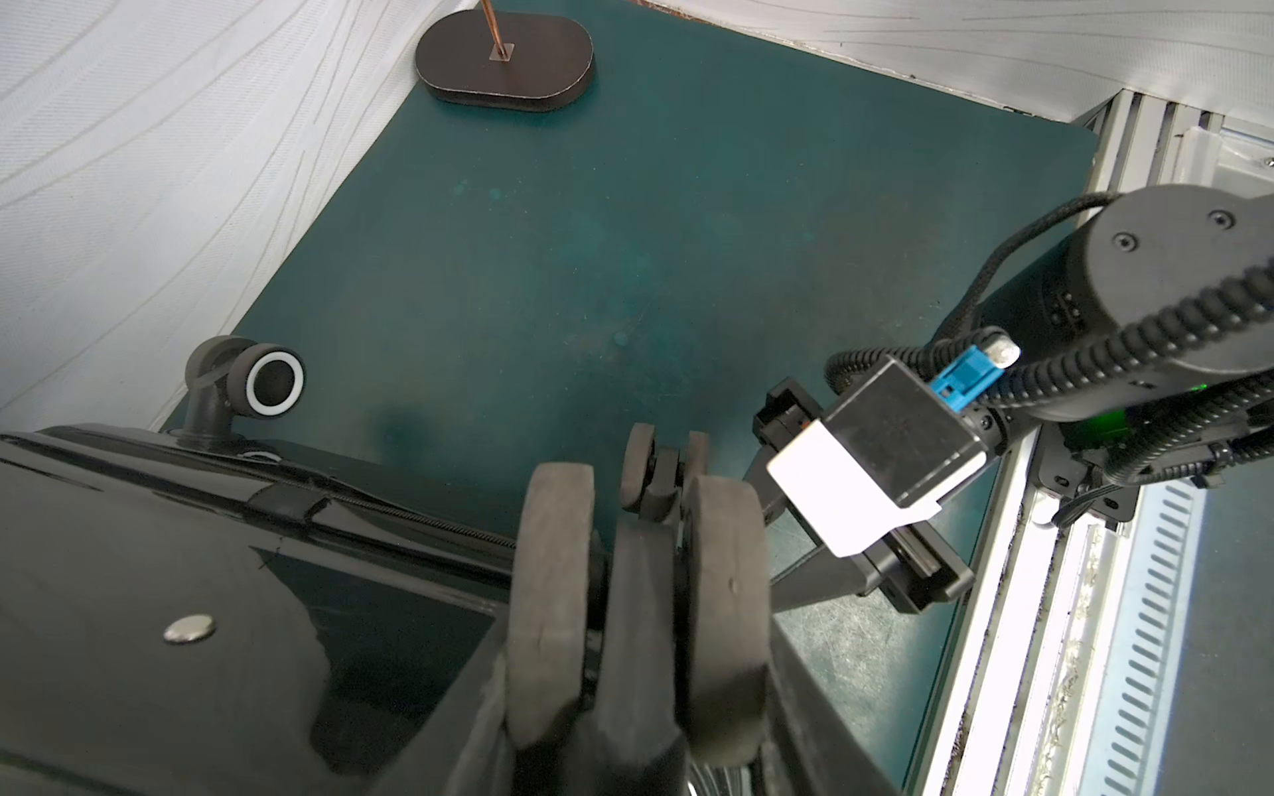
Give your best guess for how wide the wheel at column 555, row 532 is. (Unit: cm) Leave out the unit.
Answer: 1.3
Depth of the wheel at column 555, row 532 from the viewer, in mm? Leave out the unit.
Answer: 79
